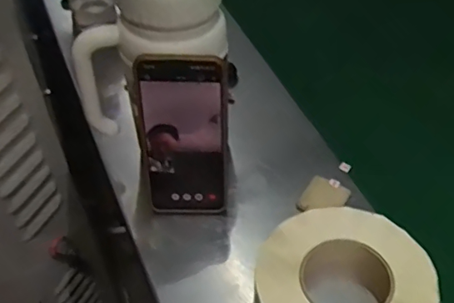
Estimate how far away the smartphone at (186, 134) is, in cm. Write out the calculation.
Edges: (180, 56), (180, 214)
Actual size across the line of sight ≈ 14.5 cm
Apparent size = 214 − 56 = 158 px
Focal length ≈ 520 px
Distance = focal length × actual size / apparent size = 520 × 14.5 / 158 = 47.7 cm
